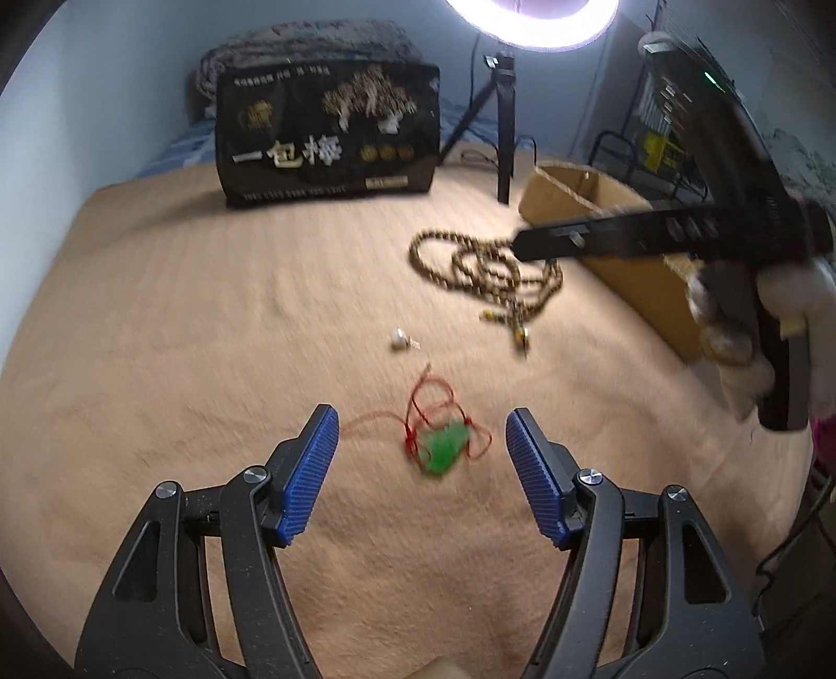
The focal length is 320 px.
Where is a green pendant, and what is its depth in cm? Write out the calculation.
Position in the image: (439, 448)
Edge pixels: (423, 434), (459, 455)
Apparent size = √((459 - 423)² + (455 - 434)²) = 42 px
Physical size ≈ 2.1 cm
Depth = focal length × physical size / apparent size = 320 × 2.1 / 42 = 16.0 cm
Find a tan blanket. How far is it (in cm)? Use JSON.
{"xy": [184, 333], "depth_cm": 17.2}
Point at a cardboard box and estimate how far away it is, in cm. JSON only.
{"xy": [561, 189], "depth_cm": 27.2}
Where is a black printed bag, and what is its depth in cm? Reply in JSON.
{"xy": [312, 128], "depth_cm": 26.6}
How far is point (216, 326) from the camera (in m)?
0.181
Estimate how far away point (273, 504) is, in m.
0.066
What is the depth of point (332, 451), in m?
0.105
